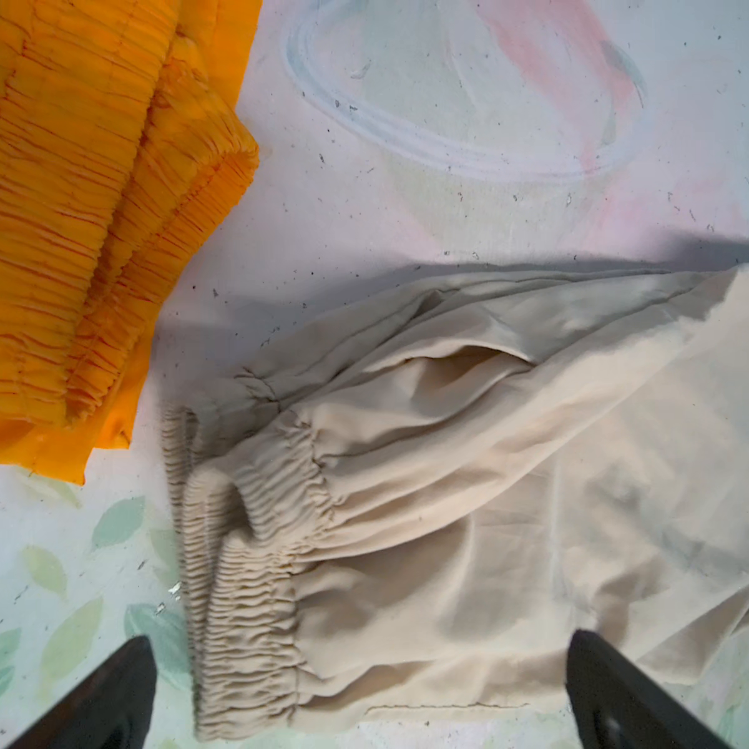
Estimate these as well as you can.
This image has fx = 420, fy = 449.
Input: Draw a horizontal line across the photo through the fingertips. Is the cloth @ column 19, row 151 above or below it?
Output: Above.
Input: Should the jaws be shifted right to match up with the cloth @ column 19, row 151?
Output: No.
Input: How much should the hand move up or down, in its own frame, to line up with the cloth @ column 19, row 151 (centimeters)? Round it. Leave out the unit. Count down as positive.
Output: -10
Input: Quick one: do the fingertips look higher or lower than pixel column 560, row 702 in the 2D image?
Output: Higher.
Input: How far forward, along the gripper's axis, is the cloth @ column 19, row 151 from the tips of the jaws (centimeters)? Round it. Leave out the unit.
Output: 10
